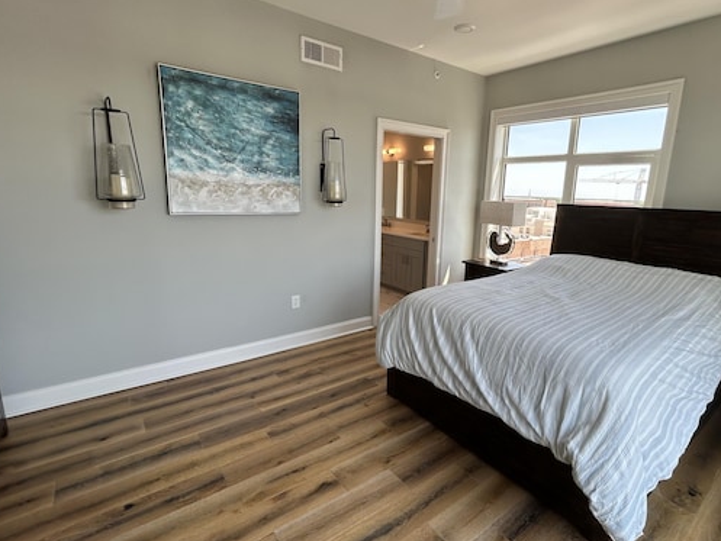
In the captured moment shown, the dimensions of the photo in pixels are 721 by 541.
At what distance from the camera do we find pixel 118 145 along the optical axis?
243cm

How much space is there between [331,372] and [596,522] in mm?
1960

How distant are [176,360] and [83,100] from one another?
1771 millimetres

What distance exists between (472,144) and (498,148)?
30cm

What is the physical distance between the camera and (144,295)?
2.78m

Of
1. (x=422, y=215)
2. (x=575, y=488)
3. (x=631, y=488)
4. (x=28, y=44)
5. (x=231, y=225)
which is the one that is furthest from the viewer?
(x=422, y=215)

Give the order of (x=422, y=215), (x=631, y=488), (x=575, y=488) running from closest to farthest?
1. (x=631, y=488)
2. (x=575, y=488)
3. (x=422, y=215)

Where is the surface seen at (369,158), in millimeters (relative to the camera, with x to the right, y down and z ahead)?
(104, -1024, 3484)

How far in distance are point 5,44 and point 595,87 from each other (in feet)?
13.4

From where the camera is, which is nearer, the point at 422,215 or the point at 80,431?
the point at 80,431

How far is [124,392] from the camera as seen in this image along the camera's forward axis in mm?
2781

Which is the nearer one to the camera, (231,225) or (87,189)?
(87,189)

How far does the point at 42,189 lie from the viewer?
94.0 inches

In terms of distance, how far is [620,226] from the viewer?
2.87 meters

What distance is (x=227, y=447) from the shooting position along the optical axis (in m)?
2.19

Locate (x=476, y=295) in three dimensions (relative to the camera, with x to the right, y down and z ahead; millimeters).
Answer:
(745, 155, 2326)

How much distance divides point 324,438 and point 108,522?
1.00 m

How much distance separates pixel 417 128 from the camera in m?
3.69

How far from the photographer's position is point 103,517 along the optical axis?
178cm

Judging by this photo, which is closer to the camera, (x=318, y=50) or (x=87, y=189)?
(x=87, y=189)

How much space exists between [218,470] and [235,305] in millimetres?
1365

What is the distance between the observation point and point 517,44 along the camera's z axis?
10.4 ft

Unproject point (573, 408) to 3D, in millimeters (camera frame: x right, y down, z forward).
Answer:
(862, 553, 1439)
